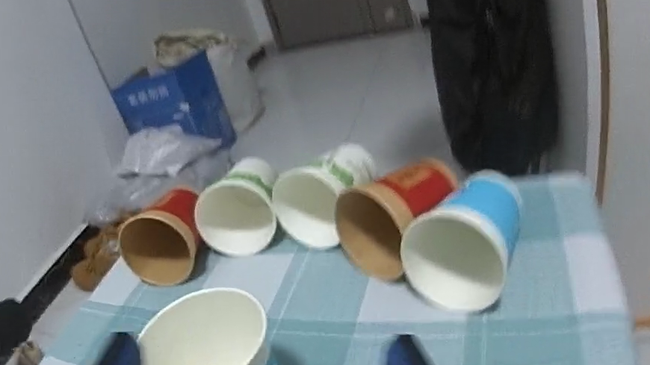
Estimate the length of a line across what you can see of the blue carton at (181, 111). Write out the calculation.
Actual size ≈ 35.6 cm
Endpoints: (129, 130), (221, 97)
Size in the image = √((221 - 129)² + (130 - 97)²) = 98 px
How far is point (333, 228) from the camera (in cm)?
37.6
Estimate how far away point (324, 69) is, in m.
2.24
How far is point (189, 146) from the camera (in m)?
1.45
